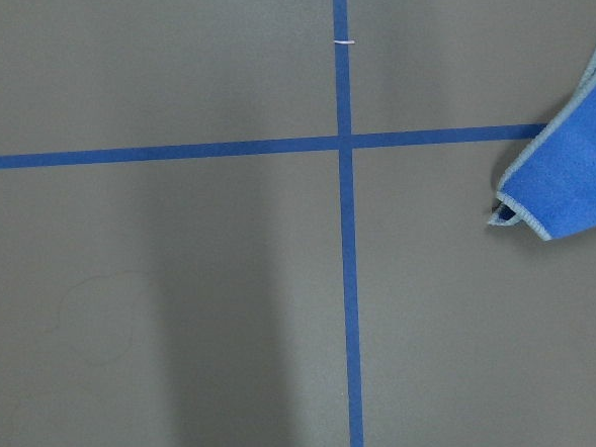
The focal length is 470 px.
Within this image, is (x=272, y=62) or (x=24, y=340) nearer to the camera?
(x=272, y=62)

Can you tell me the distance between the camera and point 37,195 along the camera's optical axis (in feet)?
1.19

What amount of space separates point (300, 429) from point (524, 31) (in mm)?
335

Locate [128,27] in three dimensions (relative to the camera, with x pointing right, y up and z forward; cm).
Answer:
(-12.7, 14.7, 34.9)

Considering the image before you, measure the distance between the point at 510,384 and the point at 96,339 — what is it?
1.035 ft

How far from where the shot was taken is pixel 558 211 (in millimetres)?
310

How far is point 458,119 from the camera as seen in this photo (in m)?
0.34

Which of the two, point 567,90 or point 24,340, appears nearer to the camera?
point 567,90

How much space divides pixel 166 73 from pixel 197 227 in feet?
0.39

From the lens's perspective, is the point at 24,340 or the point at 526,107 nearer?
the point at 526,107

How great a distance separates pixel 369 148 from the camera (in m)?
0.34

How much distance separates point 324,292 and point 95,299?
0.18m

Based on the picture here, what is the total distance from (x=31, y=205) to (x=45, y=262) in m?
0.04

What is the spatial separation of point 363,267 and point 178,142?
6.60 inches

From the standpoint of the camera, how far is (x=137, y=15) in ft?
1.14

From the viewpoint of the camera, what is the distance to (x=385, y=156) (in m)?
0.34

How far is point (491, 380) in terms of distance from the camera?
0.35 meters

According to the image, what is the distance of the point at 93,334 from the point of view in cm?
36.5

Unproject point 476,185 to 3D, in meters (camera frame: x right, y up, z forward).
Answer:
(0.129, 0.028, 0.340)

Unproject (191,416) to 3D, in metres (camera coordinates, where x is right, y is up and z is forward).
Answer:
(-0.082, -0.150, 0.363)

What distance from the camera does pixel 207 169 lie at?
351 mm
